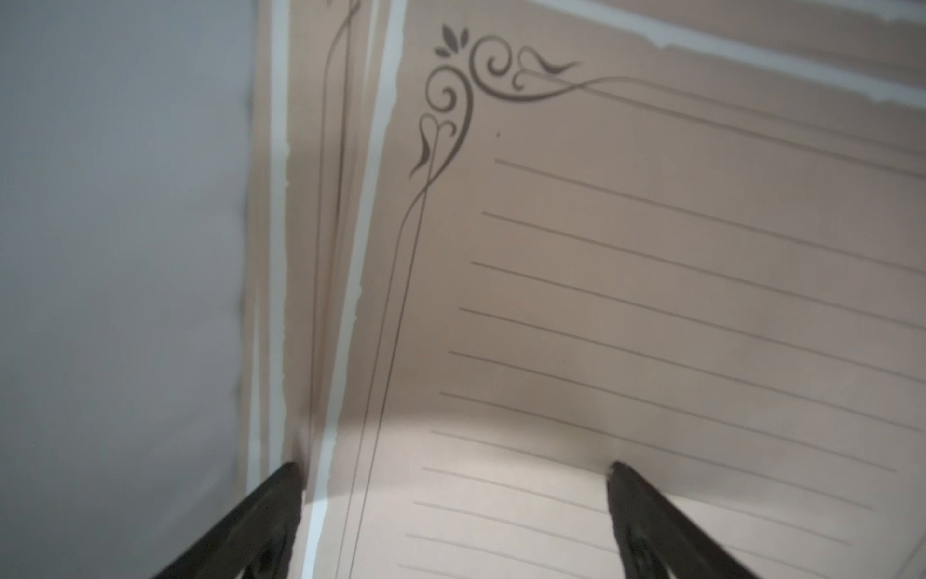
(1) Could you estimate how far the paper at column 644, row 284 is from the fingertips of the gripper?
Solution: The paper at column 644, row 284 is 7.3 cm away.
